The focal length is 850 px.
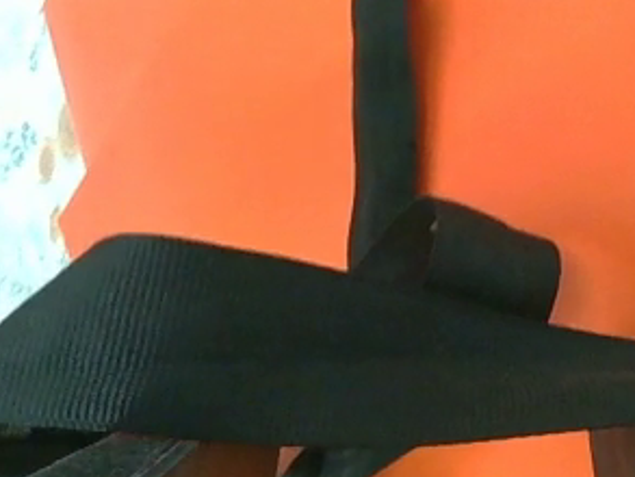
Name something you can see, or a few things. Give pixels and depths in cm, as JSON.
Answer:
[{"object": "ribbon", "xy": [354, 352], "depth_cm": 11.2}, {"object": "small knot", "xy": [482, 256], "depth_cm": 14.5}]

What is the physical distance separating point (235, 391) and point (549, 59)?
0.10m

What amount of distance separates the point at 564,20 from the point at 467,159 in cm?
3.5

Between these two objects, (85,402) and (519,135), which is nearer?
(85,402)

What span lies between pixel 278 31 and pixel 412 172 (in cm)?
5.9

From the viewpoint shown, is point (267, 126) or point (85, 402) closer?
point (85, 402)

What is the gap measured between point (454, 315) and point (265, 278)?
2.7 cm

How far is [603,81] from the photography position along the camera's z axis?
15.4 centimetres

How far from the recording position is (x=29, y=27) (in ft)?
1.77

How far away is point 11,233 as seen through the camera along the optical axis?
21.91 inches

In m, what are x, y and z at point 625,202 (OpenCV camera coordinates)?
(0.056, -0.007, 0.151)

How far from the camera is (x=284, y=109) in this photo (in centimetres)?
22.2

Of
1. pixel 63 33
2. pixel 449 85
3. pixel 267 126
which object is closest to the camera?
pixel 449 85

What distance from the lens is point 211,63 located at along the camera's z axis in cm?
23.9

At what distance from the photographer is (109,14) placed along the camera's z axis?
27.7 centimetres

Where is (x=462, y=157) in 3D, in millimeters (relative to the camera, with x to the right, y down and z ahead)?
(31, -17, 179)

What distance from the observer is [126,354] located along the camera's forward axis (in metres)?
0.10

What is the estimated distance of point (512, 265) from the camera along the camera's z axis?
5.86 inches
